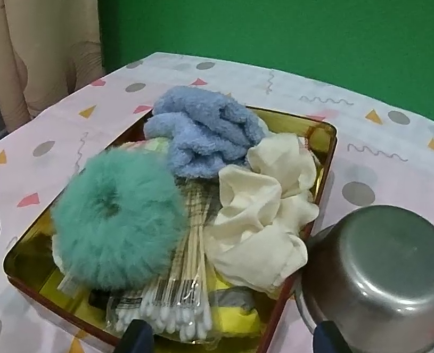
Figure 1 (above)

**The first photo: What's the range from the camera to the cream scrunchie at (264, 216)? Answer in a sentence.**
That's 17.1 centimeters.

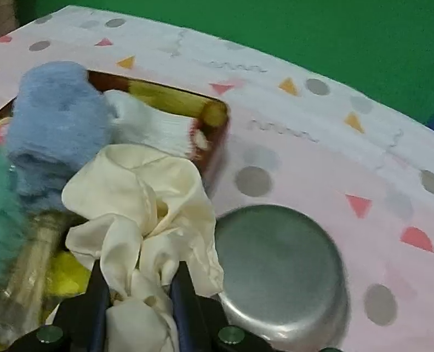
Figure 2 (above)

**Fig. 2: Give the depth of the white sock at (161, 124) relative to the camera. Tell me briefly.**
About 24.9 centimeters.

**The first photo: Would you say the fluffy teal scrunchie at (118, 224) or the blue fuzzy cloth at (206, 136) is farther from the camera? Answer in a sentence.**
The blue fuzzy cloth is the more distant one.

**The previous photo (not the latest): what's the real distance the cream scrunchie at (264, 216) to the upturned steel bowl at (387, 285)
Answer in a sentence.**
My estimate is 8.2 centimeters.

